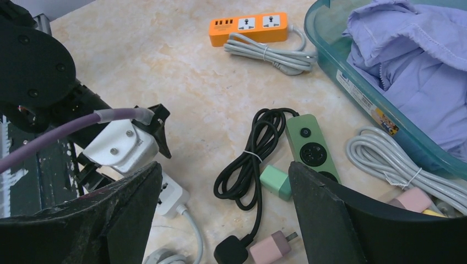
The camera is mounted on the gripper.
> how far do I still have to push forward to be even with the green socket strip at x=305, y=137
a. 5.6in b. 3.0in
a. 5.6in
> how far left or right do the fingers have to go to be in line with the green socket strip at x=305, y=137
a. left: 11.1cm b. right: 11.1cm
b. right: 11.1cm
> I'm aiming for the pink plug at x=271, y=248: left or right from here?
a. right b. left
a. right
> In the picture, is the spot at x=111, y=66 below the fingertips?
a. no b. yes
a. no
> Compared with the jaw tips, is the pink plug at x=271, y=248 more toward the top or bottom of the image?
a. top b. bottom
b. bottom
